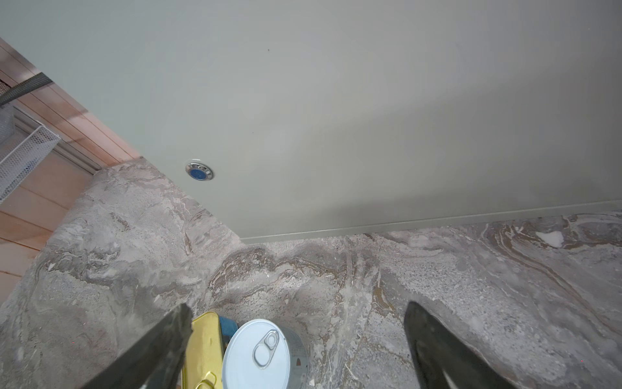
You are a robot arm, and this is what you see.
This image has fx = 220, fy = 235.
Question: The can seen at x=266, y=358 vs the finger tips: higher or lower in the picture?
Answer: lower

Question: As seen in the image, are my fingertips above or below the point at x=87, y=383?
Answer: above

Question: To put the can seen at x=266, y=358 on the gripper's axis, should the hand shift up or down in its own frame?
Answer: down

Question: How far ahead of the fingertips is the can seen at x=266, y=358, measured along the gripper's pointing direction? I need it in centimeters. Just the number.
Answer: 6.0

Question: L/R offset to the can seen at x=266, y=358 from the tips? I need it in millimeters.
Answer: left by 27

